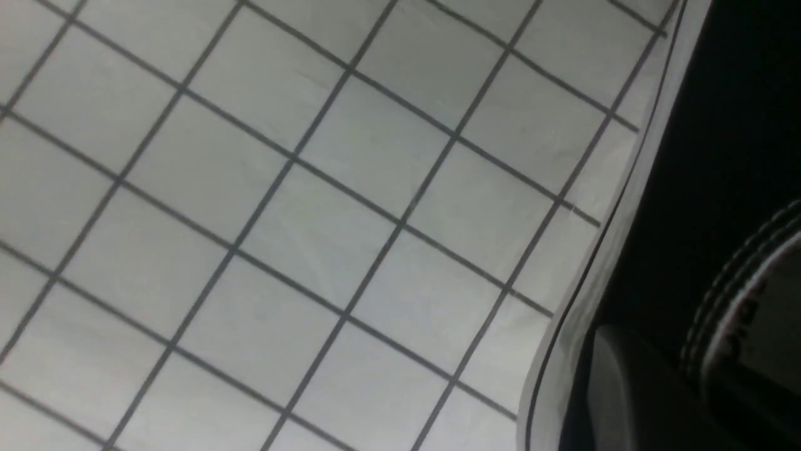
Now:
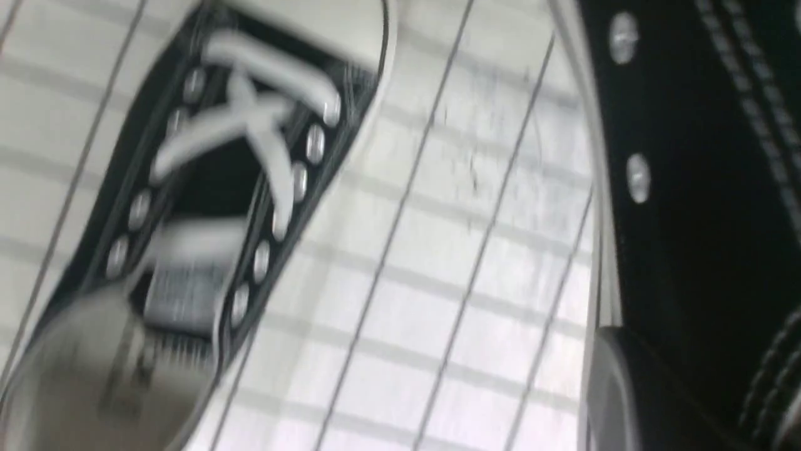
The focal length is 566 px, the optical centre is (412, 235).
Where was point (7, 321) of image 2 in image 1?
[397, 193]
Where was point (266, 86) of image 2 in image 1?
out of view
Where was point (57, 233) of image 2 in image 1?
[471, 109]
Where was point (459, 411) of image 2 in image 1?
out of view
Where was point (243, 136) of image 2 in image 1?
out of view
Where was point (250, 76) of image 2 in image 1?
out of view
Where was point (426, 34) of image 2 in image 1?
out of view
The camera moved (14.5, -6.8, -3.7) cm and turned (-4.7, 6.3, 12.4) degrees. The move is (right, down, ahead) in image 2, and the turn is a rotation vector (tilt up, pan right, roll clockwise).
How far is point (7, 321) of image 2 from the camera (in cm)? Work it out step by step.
In image 1: (397, 193)
Lens distortion: small
Corrected for the turn = (397, 193) rotated by (4.7, -6.3, -12.4) degrees = (320, 157)
Parallax in x = 320 - 7 = 313 px
Pixels from centre = 320 - 412 = -92 px
Depth = (focal length · move right - pixels from centre · move ahead) / parallax = (566 · 14.5 - (-92) · (-3.7)) / 313 = (8207 - 340.4) / 313 = 7866.6 / 313 = 25.1 cm
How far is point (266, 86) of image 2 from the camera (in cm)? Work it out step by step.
In image 1: out of view, so can't triangulate
Depth by eye ≈ 21.2 cm
